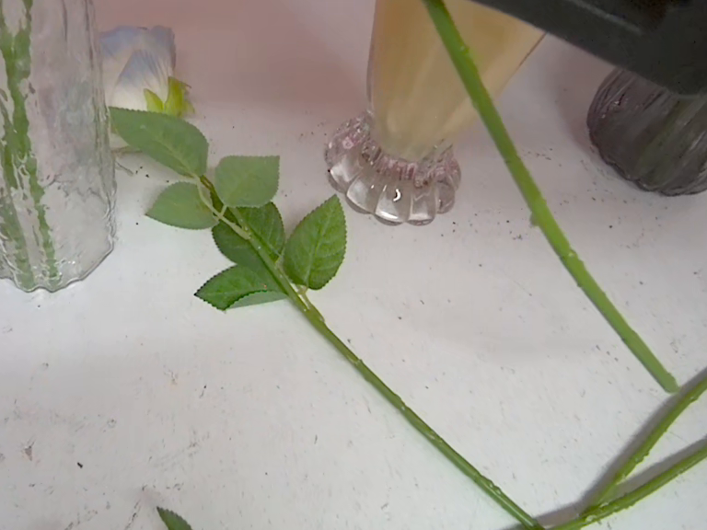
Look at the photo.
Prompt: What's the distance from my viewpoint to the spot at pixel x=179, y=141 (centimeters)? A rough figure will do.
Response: 31

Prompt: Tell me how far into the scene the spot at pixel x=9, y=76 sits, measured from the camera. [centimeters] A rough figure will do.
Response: 21

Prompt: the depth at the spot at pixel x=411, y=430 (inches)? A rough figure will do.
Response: 13

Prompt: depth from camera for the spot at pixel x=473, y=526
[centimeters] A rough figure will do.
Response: 32

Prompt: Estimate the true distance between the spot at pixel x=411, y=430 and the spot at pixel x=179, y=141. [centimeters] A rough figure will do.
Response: 19

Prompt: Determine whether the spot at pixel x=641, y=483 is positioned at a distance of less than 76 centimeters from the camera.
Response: yes

